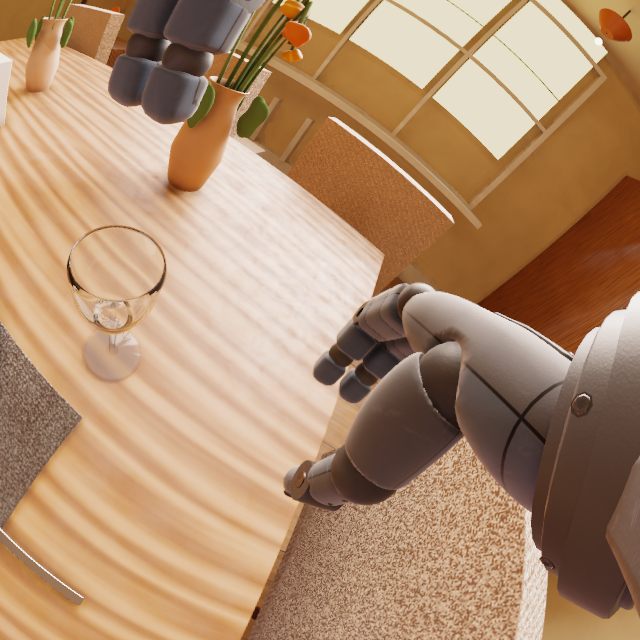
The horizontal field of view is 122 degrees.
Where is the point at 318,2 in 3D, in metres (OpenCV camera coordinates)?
(-0.012, -2.515, 1.411)

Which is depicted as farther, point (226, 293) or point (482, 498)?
point (226, 293)

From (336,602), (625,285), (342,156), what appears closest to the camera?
(336,602)

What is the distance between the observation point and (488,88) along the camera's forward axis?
1.51 meters

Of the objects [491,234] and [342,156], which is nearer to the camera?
[342,156]

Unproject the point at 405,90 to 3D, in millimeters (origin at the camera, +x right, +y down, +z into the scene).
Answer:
(684, -1835, 1837)

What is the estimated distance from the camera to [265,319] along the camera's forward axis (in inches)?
18.17

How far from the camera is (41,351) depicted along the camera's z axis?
9.10 inches

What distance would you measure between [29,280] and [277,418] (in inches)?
15.10

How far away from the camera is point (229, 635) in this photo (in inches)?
6.84

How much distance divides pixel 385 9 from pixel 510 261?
243.7 cm

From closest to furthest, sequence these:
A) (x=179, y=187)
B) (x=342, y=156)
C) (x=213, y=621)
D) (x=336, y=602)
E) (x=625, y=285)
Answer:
(x=213, y=621) < (x=336, y=602) < (x=179, y=187) < (x=342, y=156) < (x=625, y=285)

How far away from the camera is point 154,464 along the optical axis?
0.25 metres

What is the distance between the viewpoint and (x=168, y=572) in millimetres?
192

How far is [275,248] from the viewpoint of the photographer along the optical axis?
58.0cm

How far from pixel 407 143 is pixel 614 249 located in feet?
6.07

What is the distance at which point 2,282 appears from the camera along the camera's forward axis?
0.732 feet

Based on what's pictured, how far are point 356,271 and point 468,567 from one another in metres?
0.63

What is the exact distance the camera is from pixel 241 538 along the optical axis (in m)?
0.26

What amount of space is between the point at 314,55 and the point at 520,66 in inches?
65.58

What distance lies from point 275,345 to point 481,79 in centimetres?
245.0

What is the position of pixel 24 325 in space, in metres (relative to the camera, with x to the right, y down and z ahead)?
(-0.344, 0.006, 0.228)

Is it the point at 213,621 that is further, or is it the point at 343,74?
the point at 343,74
